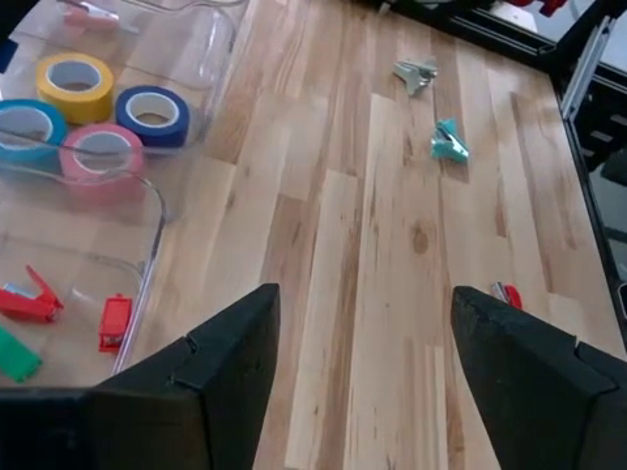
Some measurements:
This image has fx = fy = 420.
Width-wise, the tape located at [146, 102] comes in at 6 centimeters.
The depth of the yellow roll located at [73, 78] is 38 centimeters.
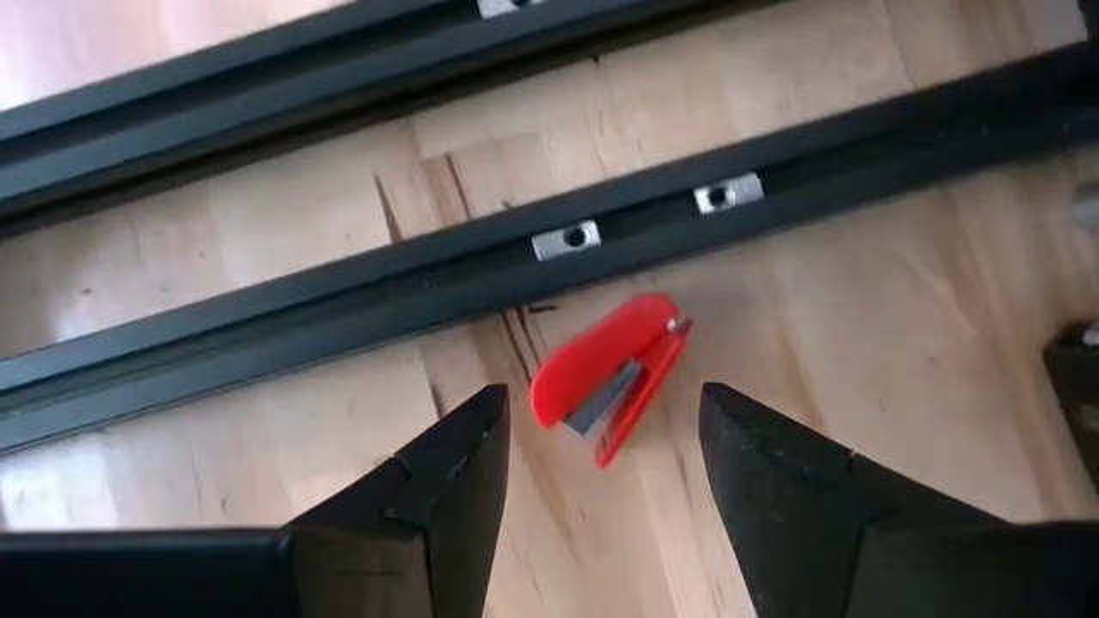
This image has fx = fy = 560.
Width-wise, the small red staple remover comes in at 2 centimeters.
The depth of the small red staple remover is 12 centimeters.
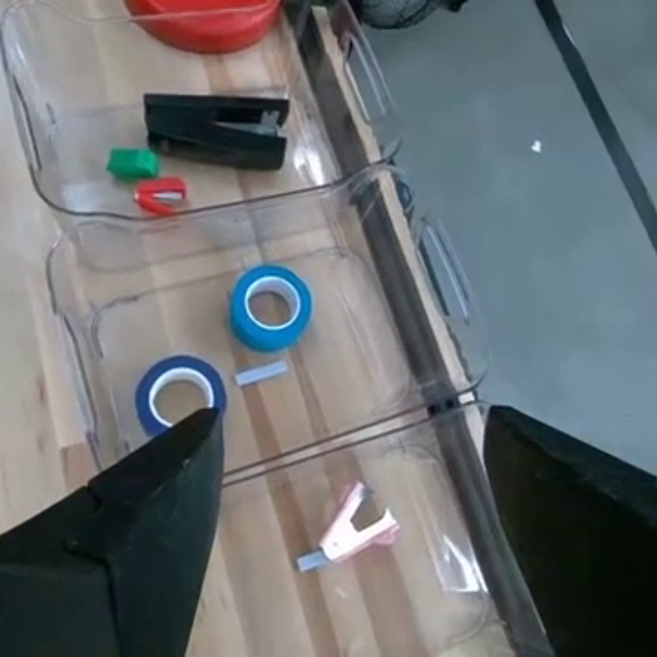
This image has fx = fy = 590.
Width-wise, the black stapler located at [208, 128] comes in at 5 centimeters.
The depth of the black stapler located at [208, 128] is 48 centimeters.
